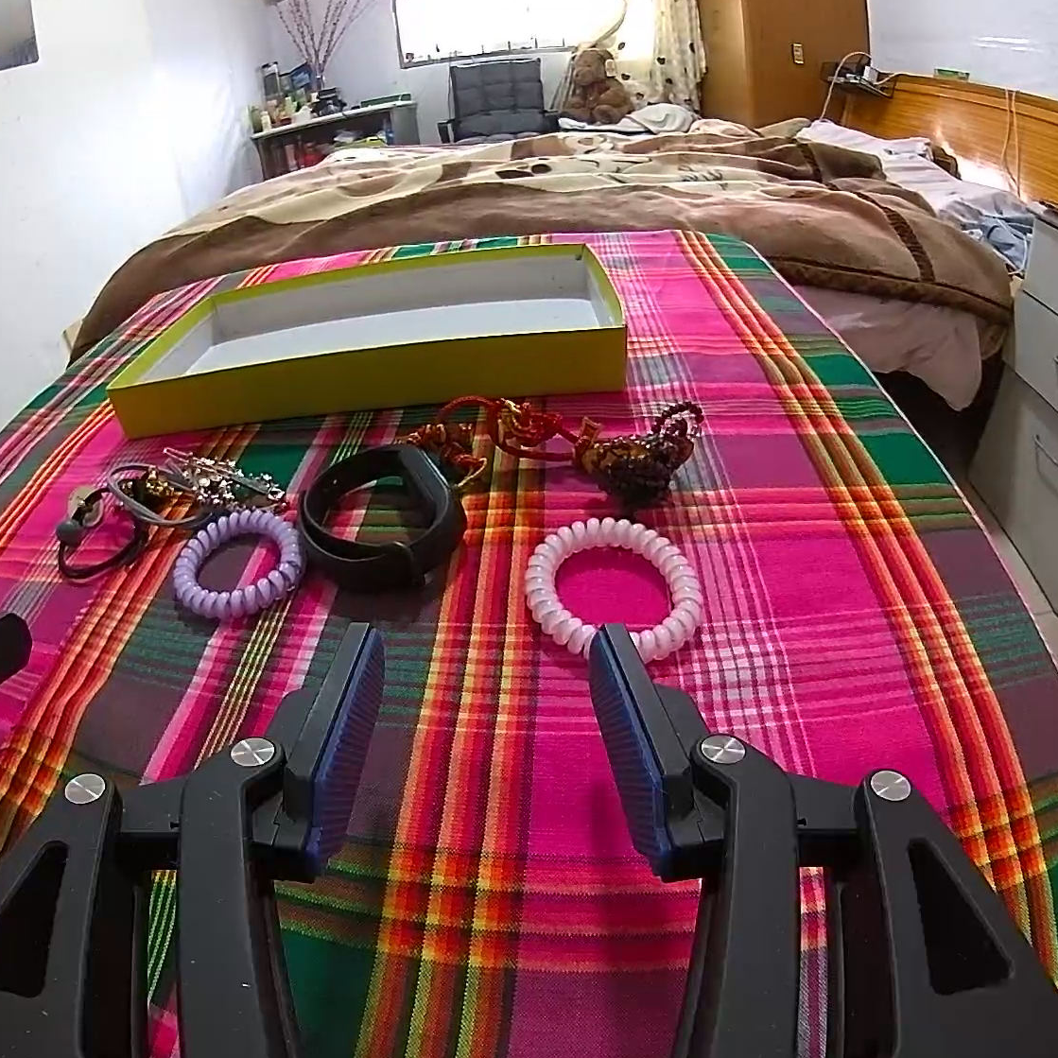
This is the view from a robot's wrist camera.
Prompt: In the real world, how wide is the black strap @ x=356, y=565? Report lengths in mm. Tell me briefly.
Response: 53mm, roughly.

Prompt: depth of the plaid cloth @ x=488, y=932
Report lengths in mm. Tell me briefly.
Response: That's 100mm.

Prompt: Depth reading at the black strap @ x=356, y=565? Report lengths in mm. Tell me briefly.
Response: It's 178mm away.

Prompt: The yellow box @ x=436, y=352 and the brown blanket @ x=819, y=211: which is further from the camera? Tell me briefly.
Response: That would be the brown blanket.

